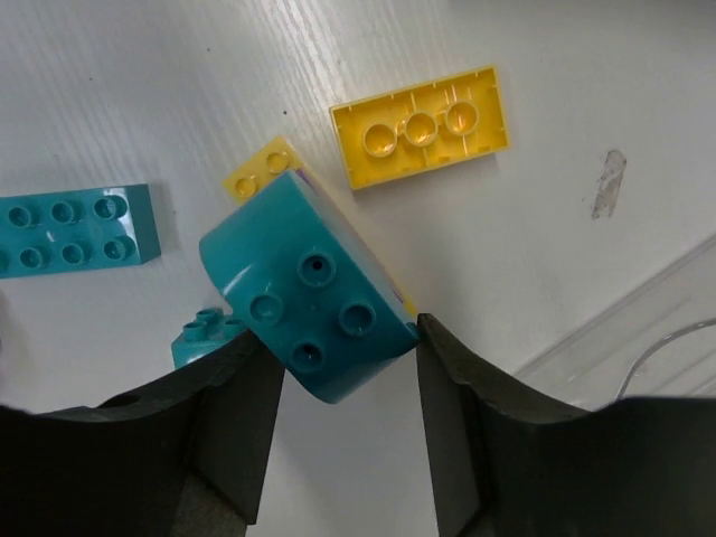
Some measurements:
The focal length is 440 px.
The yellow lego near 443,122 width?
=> 3.1 cm
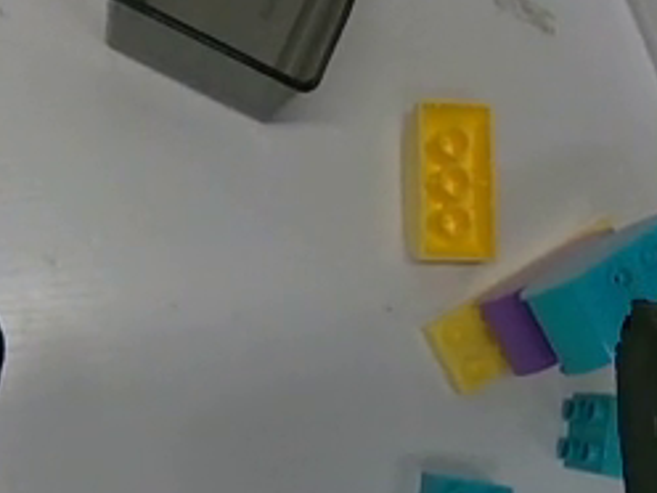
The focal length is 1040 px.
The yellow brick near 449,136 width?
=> 3.6 cm
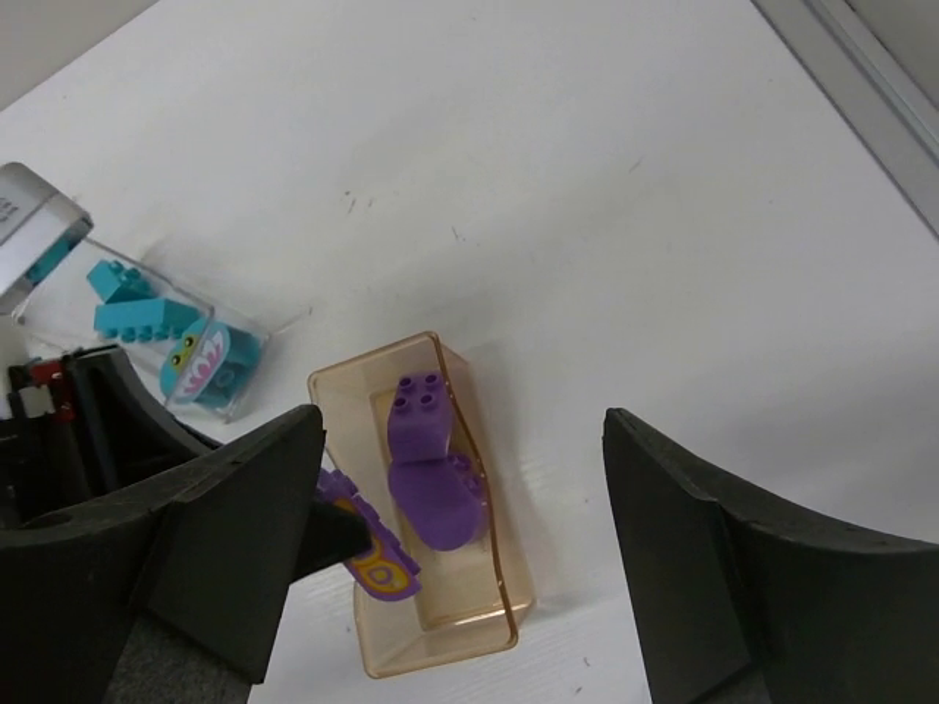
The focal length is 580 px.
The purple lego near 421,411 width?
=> 3.6 cm
